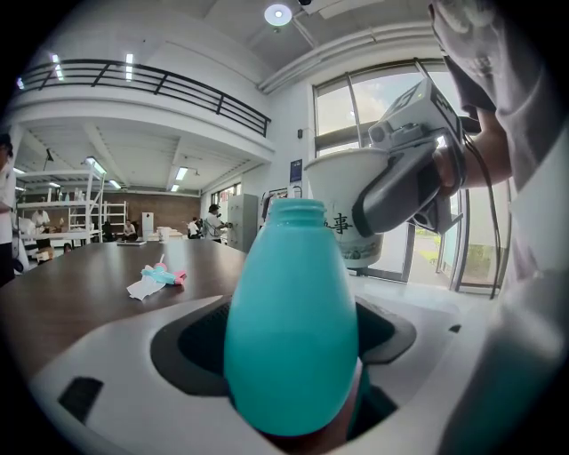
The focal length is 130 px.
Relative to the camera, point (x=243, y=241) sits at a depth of 3.0 meters.
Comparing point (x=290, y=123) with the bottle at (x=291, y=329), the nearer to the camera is the bottle at (x=291, y=329).
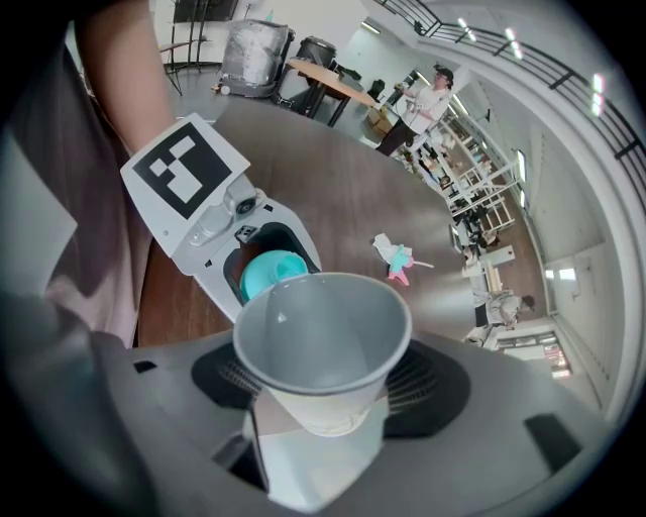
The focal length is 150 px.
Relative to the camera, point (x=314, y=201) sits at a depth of 0.3 meters.
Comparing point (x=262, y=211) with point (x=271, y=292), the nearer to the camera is point (x=271, y=292).
